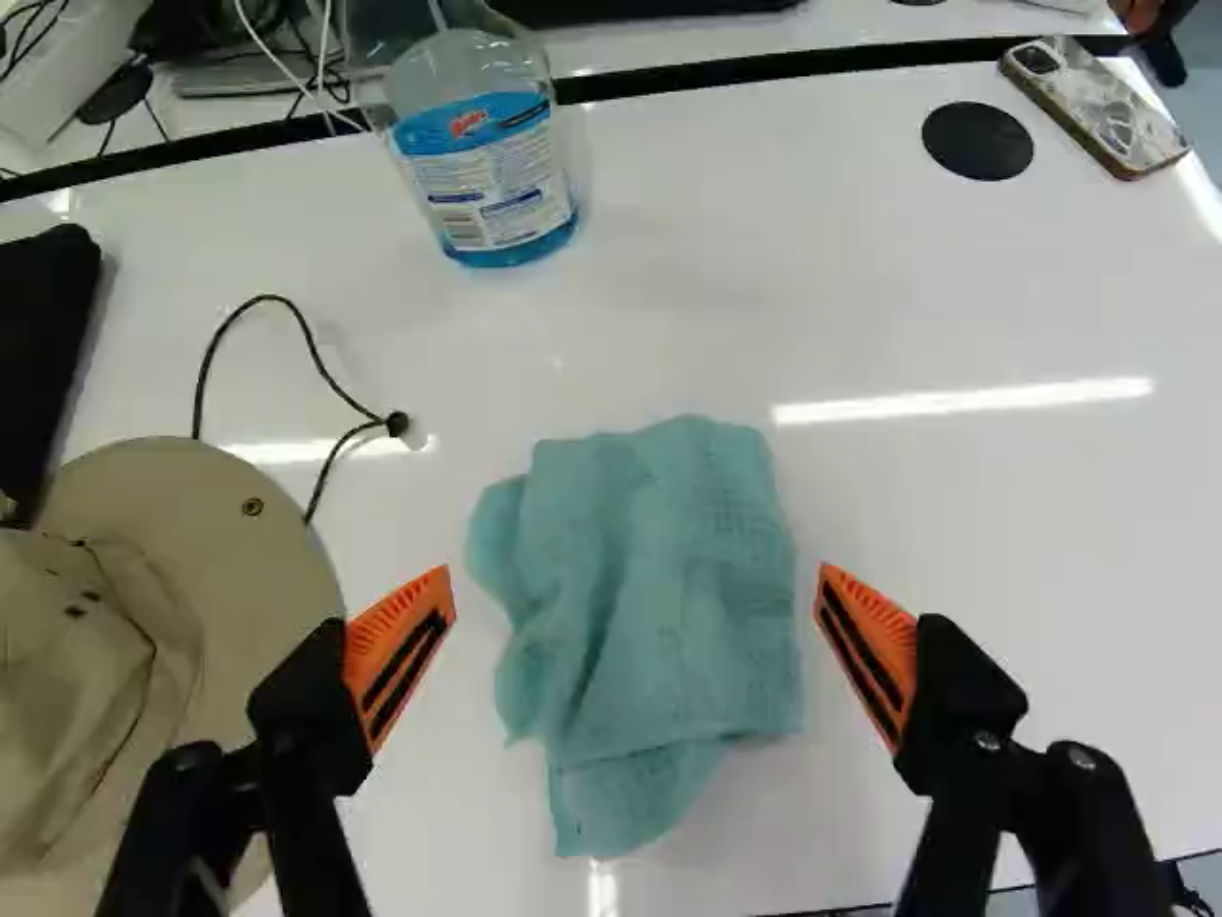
the crumpled towel @ x=659, y=619 - width: 6.7 inches
the beige hat @ x=182, y=581 z-depth: 11.3 inches
farther from viewpoint the phone @ x=1093, y=104 vs the crumpled towel @ x=659, y=619: The phone
